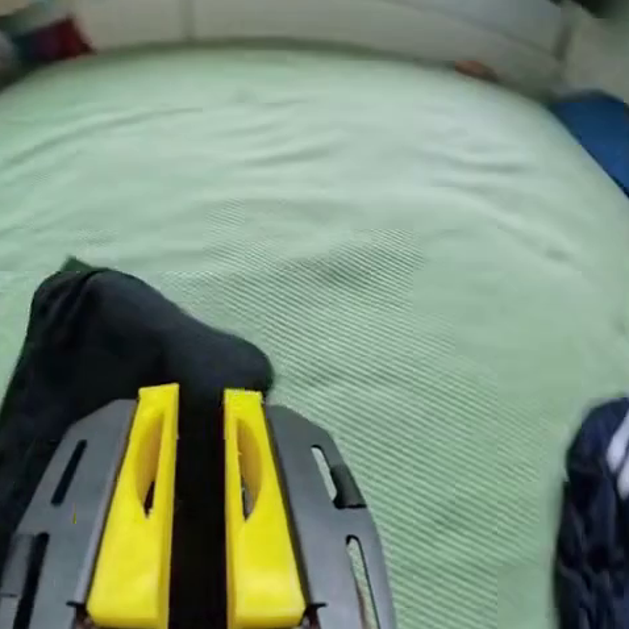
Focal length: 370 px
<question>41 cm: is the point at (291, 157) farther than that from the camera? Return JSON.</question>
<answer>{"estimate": true}</answer>
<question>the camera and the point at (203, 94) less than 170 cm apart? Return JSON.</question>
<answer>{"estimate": true}</answer>
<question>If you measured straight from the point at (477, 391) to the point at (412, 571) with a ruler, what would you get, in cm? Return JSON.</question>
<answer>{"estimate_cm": 19.7}</answer>
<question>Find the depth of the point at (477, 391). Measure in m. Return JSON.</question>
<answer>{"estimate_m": 0.384}</answer>
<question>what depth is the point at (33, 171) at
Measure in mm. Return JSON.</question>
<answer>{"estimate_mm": 578}</answer>
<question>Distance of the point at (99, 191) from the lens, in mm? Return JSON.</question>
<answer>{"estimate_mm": 525}</answer>
